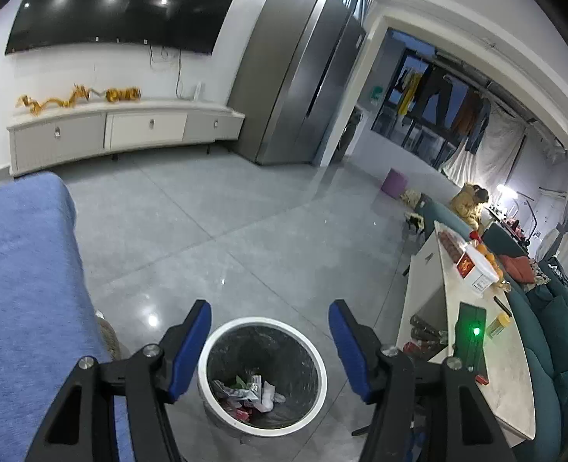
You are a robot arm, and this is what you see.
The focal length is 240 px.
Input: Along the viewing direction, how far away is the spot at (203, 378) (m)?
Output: It's roughly 0.323 meters from the lens.
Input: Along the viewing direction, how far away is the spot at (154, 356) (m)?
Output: It's roughly 0.066 meters from the lens.
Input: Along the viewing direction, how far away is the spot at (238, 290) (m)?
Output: It's roughly 0.861 meters from the lens.
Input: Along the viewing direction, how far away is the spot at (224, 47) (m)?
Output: It's roughly 1.530 meters from the lens.
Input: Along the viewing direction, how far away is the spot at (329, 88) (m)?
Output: It's roughly 2.010 meters from the lens.
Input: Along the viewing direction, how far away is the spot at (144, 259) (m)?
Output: It's roughly 0.791 meters from the lens.
